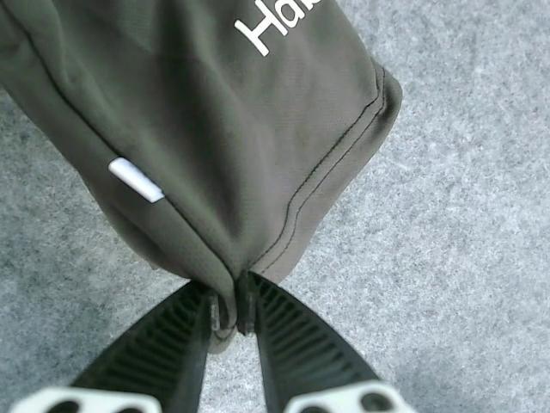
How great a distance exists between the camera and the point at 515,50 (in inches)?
8.86

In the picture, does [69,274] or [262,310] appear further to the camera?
[69,274]

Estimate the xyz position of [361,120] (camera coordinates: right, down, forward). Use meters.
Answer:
(0.038, -0.040, 0.183)

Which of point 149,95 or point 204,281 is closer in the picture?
point 204,281

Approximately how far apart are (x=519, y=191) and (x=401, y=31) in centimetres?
11.9

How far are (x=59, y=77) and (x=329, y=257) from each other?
146 mm

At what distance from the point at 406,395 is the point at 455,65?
0.191m

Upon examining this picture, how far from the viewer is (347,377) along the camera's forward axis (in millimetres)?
83

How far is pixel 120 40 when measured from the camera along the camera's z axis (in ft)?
0.487

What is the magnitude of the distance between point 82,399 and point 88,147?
0.306 ft

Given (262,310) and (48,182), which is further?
(48,182)

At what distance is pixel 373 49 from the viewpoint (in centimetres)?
20.3

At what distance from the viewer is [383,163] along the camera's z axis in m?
0.211

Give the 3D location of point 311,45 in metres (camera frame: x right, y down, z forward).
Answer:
(0.013, -0.071, 0.170)

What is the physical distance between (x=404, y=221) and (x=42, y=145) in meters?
0.183

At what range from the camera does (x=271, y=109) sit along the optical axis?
0.540 ft

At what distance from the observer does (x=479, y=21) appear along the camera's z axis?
0.713ft

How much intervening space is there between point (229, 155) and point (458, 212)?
0.145m

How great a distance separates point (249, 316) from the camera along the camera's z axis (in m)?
0.113

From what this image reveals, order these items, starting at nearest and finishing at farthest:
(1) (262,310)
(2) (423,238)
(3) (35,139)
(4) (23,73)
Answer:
(1) (262,310) → (4) (23,73) → (3) (35,139) → (2) (423,238)

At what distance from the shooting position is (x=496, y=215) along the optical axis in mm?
233

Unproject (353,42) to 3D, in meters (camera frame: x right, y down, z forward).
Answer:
(0.033, -0.075, 0.178)

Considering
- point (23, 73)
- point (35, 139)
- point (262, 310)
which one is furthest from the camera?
point (35, 139)
